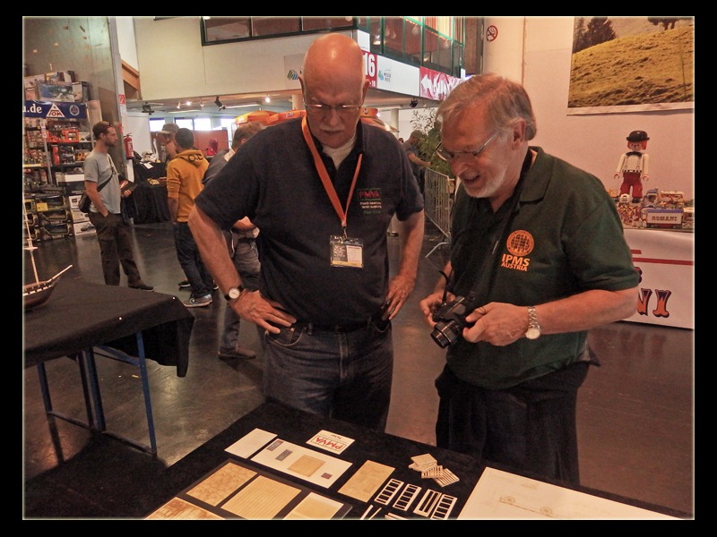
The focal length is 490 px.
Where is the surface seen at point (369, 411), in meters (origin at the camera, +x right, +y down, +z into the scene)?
(0.04, 0.49, 1.71)

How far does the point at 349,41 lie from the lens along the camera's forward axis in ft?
4.48

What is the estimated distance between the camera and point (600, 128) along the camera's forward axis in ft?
14.4

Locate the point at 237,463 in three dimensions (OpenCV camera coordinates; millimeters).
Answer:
(-264, 425, 1077)

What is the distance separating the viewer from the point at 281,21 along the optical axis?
37.3 ft

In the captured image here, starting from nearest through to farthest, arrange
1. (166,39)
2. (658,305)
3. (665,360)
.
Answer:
(665,360) → (658,305) → (166,39)

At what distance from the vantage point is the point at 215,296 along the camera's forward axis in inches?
203

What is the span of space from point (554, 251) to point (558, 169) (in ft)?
0.69

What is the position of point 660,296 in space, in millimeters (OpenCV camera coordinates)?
(2504, 234, 4094)

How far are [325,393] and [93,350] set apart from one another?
1784mm

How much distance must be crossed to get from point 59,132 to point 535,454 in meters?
11.0

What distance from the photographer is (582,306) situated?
114cm

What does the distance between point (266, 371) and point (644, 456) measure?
194 cm

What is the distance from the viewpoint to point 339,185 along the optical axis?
5.07 ft

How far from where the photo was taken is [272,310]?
5.03 feet

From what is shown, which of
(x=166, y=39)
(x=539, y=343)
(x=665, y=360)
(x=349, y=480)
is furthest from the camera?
(x=166, y=39)

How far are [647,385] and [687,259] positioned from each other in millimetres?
1409

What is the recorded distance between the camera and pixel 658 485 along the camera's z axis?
86.6 inches

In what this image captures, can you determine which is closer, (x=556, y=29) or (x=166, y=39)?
(x=556, y=29)

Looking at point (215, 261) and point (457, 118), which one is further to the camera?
point (215, 261)

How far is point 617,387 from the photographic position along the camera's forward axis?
312 centimetres

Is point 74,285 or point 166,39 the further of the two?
point 166,39

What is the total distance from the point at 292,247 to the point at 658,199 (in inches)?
148
